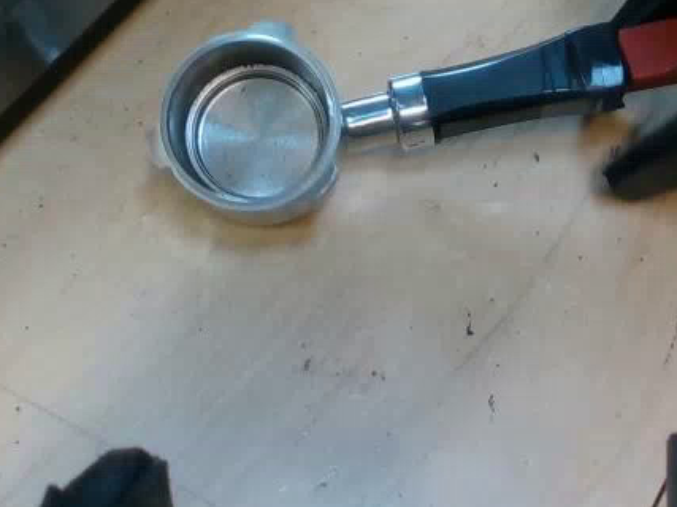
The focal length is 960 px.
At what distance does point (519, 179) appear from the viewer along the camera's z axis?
0.36 metres

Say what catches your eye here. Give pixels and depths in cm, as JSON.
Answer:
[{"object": "wooden table", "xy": [512, 371], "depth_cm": 32.3}, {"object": "metal holder", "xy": [254, 130], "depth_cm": 34.8}]

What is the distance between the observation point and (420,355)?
0.32 meters

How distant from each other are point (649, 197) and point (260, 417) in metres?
0.17

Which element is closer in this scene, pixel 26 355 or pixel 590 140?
pixel 26 355

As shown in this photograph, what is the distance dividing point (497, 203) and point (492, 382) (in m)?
0.07

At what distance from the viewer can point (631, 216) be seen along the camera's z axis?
35.7 cm

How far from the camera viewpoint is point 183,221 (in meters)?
0.34

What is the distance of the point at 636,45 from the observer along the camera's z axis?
0.34 m

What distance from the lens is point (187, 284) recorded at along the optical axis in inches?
13.01

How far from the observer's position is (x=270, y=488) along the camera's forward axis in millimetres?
299

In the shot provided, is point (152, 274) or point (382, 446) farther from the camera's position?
point (152, 274)

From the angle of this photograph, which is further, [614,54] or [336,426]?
[614,54]

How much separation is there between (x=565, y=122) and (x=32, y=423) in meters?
0.22

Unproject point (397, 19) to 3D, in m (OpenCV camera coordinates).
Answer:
(0.024, -0.094, 0.393)

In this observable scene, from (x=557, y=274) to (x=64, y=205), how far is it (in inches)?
6.88

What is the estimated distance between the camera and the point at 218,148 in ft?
1.11

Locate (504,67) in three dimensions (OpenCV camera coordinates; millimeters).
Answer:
(60, -67, 347)
